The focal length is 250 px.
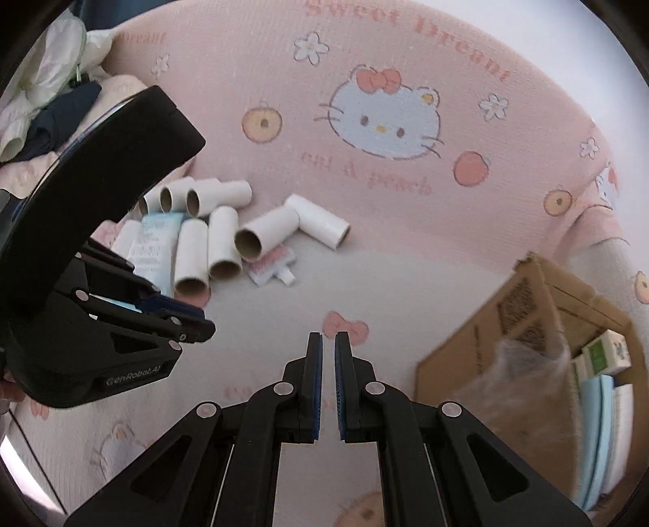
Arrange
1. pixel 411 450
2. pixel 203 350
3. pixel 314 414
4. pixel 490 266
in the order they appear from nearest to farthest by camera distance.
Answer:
1. pixel 411 450
2. pixel 314 414
3. pixel 203 350
4. pixel 490 266

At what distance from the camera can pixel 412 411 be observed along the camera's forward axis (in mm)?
62

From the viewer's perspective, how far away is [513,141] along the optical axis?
0.307m

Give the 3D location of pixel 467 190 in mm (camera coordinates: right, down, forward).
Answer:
(255, -143, 368)

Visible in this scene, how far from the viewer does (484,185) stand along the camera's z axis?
358mm

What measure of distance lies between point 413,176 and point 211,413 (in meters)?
0.420

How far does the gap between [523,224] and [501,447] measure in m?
0.473

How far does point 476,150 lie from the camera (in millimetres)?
339

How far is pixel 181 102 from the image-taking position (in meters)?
0.336

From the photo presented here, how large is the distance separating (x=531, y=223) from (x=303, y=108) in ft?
1.523

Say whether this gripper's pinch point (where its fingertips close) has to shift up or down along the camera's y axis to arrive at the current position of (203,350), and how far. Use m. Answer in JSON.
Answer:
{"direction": "down", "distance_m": 0.043}

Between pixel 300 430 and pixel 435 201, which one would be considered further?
pixel 435 201

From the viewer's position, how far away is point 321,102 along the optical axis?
339 mm

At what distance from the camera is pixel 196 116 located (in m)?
0.351

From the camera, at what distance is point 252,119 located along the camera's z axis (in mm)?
353

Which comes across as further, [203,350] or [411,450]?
[203,350]

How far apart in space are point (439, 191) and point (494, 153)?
0.138m

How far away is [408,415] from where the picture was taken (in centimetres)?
6.1

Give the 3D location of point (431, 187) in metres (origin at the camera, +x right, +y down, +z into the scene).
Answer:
(0.186, -0.144, 0.379)

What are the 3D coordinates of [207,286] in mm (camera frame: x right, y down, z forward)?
(-135, 17, 273)

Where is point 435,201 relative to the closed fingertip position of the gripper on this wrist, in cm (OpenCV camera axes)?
(19.1, -15.6, 25.3)

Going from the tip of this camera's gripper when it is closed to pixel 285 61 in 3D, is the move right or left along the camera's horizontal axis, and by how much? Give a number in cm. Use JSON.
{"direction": "left", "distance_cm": 6.1}

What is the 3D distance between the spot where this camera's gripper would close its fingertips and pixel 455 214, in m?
0.363

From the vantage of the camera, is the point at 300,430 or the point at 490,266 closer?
the point at 300,430

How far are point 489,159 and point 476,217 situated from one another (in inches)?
4.46

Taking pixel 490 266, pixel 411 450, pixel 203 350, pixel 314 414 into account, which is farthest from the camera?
pixel 490 266
